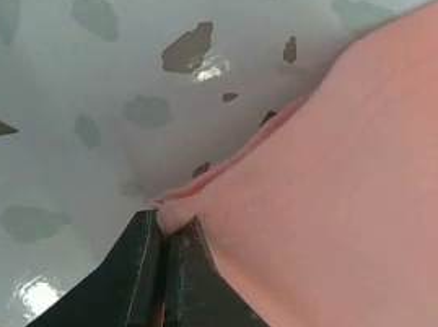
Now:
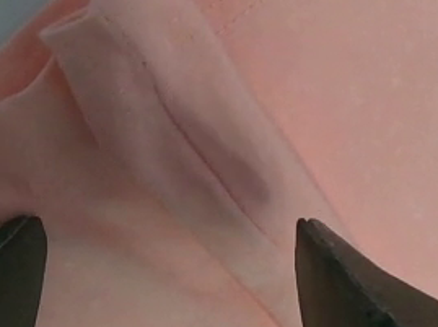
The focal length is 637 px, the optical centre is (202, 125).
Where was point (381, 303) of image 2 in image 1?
on the gripper
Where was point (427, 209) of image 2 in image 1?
out of view
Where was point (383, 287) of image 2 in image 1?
on the gripper
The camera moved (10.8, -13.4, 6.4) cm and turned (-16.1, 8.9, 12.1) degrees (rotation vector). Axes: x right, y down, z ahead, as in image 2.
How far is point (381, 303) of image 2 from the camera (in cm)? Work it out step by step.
Match in image 1: it moves with the camera, so can't triangulate
Depth by eye ≈ 9.2 cm
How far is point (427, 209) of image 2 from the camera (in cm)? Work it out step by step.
Match in image 1: out of view, so can't triangulate
Depth by eye ≈ 21.1 cm
